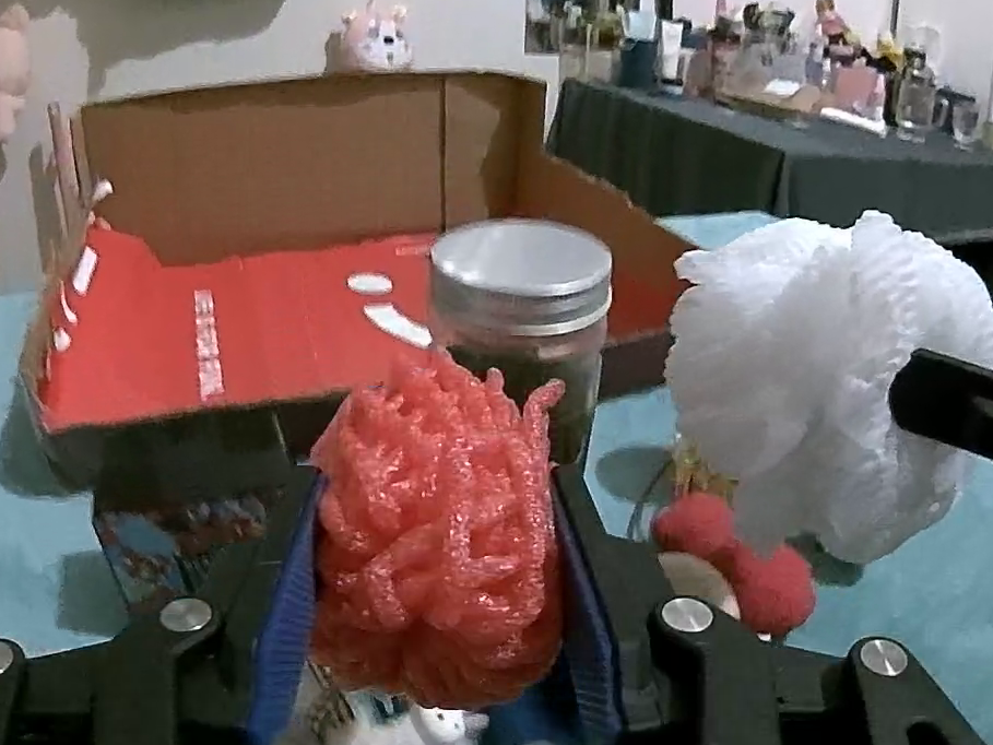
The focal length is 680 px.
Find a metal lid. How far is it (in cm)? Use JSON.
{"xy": [520, 317], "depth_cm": 18.5}
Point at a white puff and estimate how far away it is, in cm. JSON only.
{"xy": [820, 382], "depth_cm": 12.1}
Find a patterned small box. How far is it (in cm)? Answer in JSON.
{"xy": [176, 546], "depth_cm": 19.3}
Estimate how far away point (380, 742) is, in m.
0.170
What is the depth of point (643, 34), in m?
1.272
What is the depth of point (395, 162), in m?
0.528
